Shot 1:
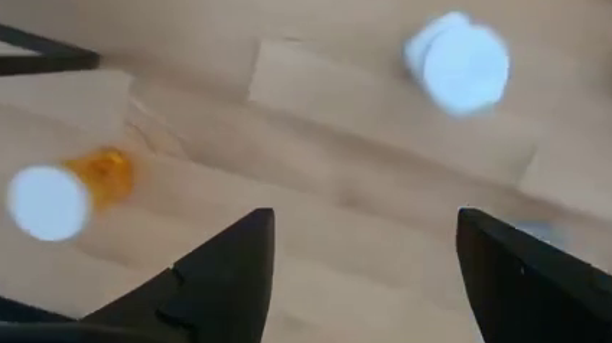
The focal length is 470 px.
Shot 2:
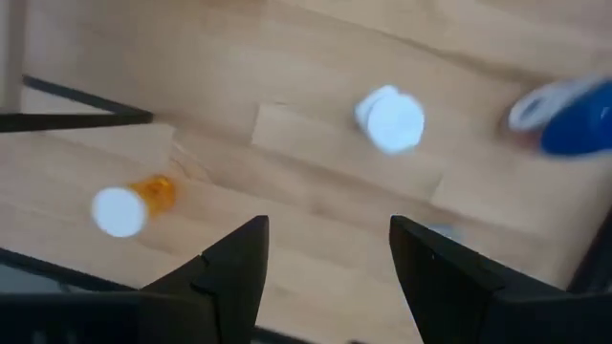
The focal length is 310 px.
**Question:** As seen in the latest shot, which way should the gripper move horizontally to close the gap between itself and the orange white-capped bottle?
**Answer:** Left

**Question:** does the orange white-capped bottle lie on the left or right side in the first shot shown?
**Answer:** Left

